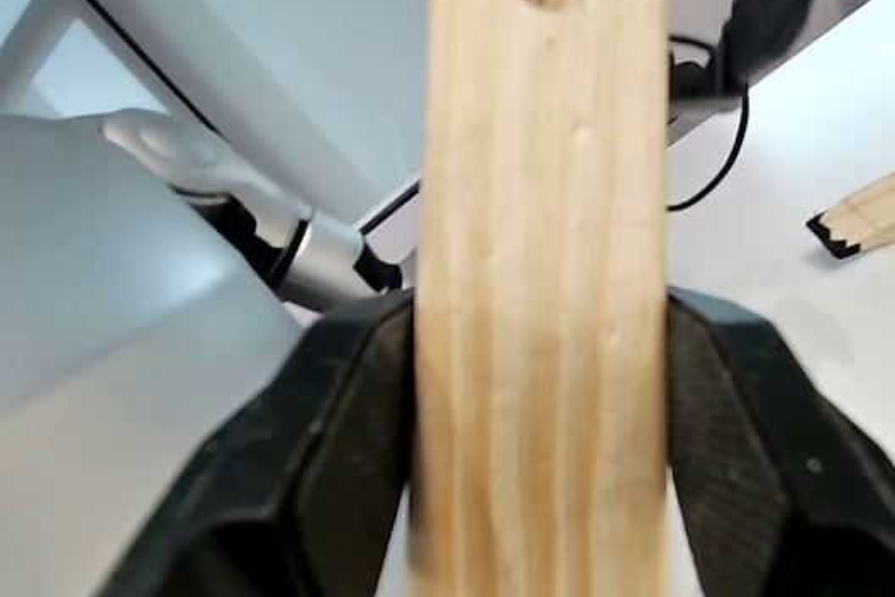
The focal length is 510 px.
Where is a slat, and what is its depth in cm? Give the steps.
Pixel: (539, 479)
Edge pixels: (421, 259), (663, 259)
Size in the image = 663 - 421 = 242 px
True size: about 3.8 cm
Distance = focal length * true size / size in the image = 510 * 3.8 / 242 = 8.0 cm
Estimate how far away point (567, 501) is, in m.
0.08
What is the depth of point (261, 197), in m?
0.33
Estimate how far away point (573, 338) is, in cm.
7.9
